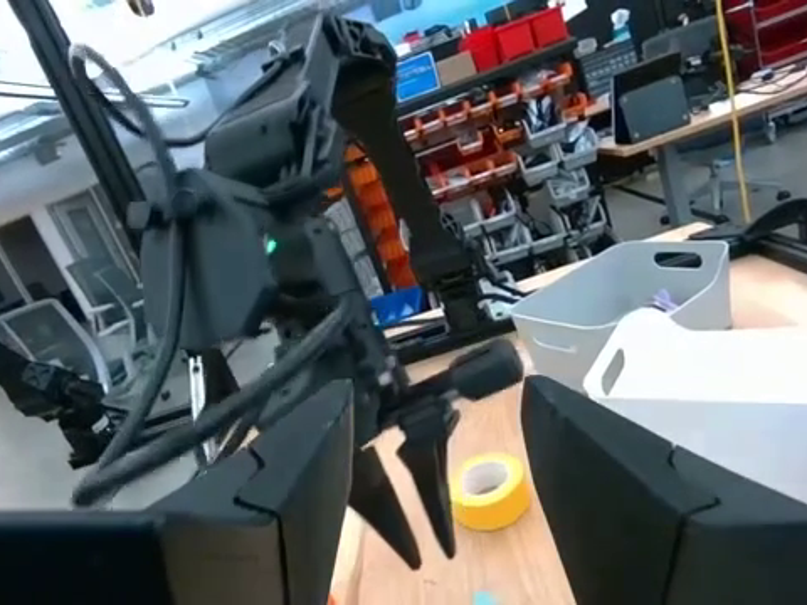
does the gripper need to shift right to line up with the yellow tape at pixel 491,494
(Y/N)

Y

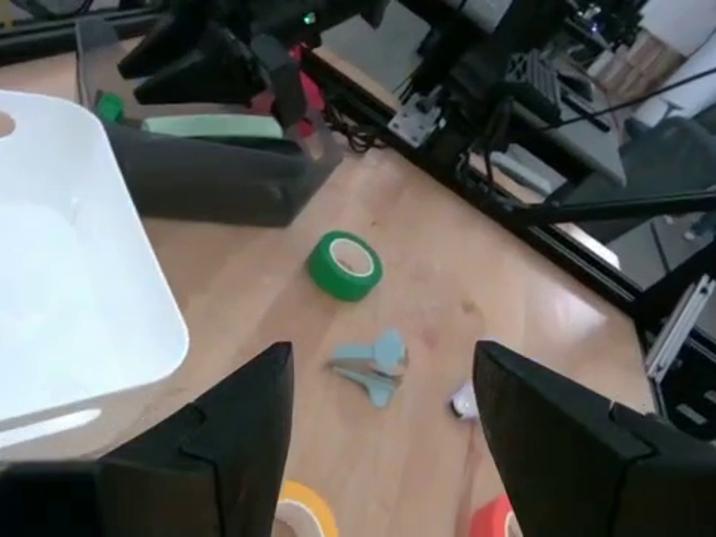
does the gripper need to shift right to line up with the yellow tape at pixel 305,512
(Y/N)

N

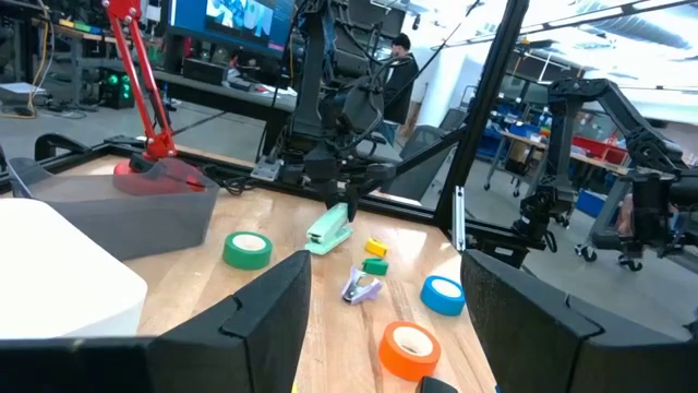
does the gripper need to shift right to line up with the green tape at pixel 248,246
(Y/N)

N

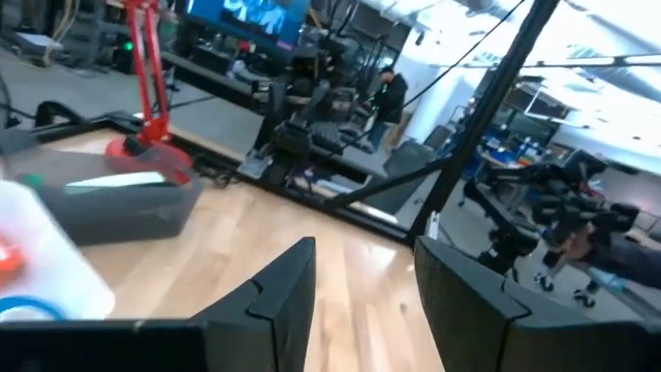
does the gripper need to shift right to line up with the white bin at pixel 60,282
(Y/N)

N

